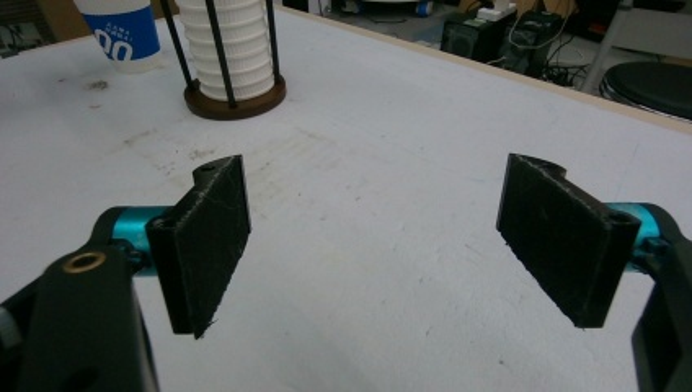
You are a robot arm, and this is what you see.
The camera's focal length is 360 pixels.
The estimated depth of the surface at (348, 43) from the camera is twenty inches.
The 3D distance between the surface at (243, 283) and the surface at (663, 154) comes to fourteen inches.
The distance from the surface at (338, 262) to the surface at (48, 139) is twelve inches.
